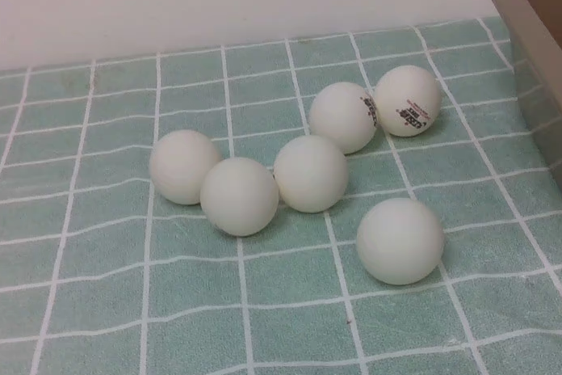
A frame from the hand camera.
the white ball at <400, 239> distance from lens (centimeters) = 32.0
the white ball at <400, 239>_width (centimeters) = 3.9
